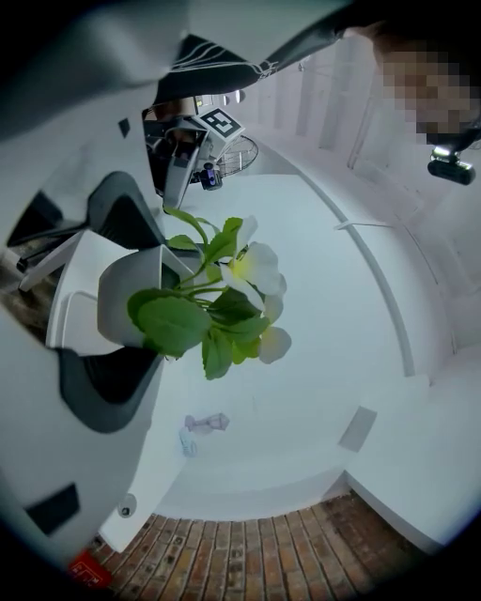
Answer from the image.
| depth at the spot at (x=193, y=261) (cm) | 43.2 |
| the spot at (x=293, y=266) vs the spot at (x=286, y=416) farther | spot at (x=293, y=266) |
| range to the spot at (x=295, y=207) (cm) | 105.1 |
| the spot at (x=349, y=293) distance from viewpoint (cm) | 74.8 |
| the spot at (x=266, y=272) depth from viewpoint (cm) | 10.1 |
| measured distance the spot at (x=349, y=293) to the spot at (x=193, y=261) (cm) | 90.4 |
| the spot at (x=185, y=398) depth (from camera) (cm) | 55.2 |
